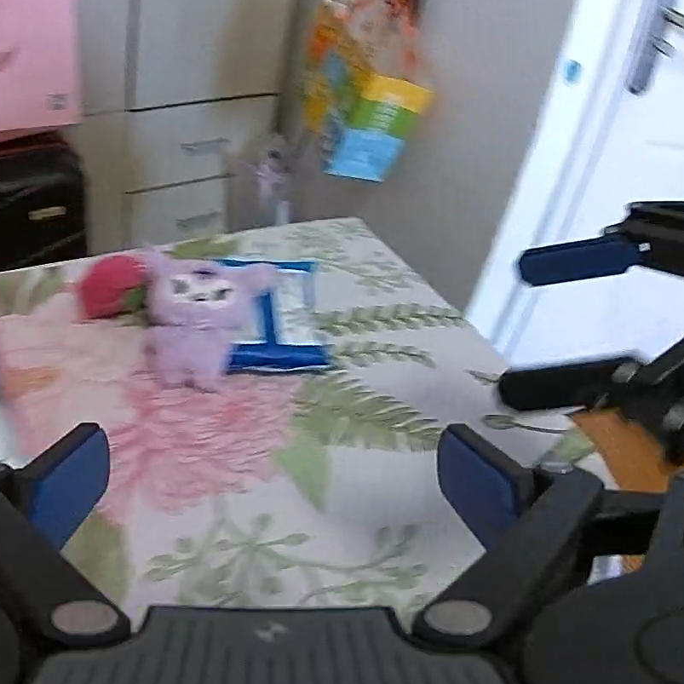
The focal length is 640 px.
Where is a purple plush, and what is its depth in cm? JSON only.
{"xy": [200, 303], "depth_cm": 45.8}
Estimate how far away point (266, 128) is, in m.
1.365
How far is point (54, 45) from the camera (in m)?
0.885
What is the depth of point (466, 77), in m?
0.862
